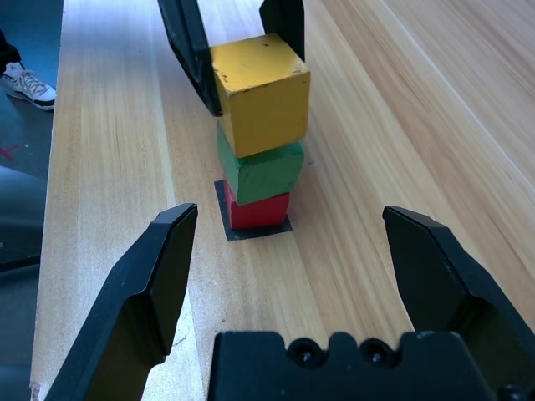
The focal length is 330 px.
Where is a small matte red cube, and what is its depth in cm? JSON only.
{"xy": [266, 212], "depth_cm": 22.9}
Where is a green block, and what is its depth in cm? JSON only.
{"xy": [266, 175], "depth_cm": 18.8}
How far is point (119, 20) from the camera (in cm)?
36.5
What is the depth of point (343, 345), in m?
0.060
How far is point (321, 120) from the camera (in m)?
0.309
